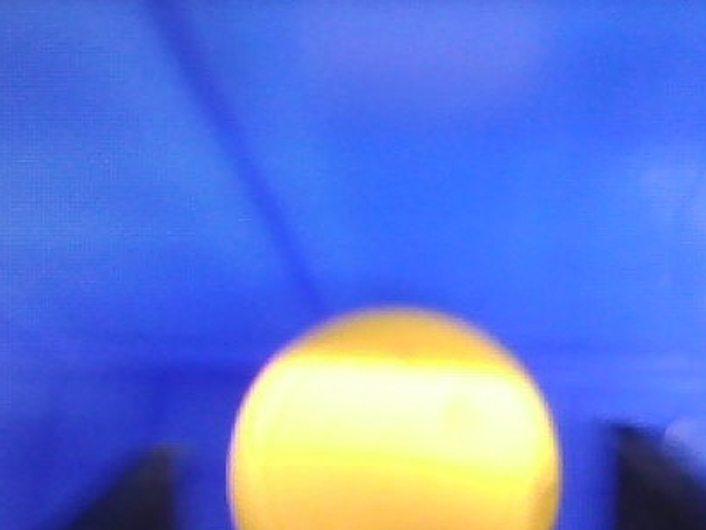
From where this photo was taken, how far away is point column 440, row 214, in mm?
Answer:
around 103 millimeters
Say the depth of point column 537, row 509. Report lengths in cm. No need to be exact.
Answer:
around 9 centimeters
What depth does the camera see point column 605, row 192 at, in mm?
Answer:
around 95 millimeters
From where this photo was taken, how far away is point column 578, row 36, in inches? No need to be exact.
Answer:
around 3 inches
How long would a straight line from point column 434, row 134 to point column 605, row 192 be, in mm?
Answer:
around 22 millimeters
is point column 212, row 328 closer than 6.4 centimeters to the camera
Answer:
no
